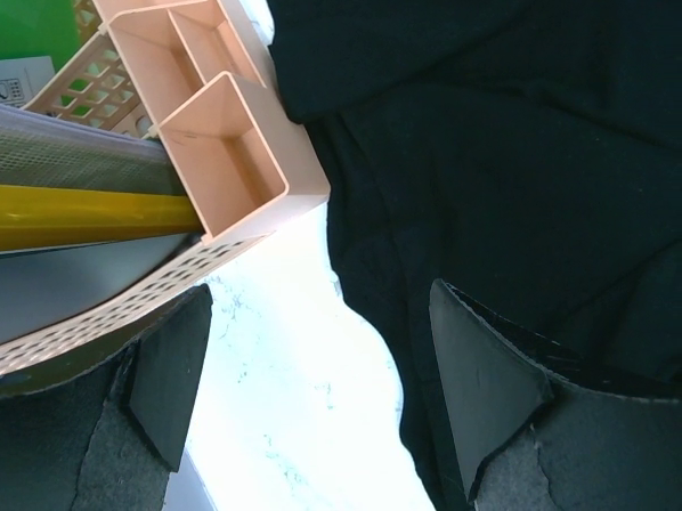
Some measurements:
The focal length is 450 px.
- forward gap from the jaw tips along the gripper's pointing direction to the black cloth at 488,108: 16.1cm.
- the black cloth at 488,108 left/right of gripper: Right.
